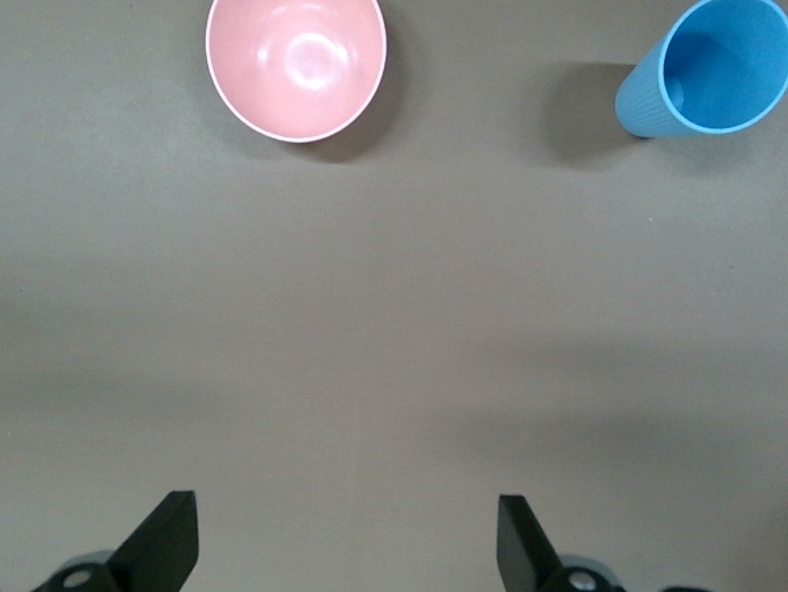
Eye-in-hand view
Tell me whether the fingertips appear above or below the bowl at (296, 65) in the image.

below

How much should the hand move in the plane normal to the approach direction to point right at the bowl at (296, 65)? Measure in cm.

6.1 cm to the left, then 23.9 cm up

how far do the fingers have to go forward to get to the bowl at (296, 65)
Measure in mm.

289 mm

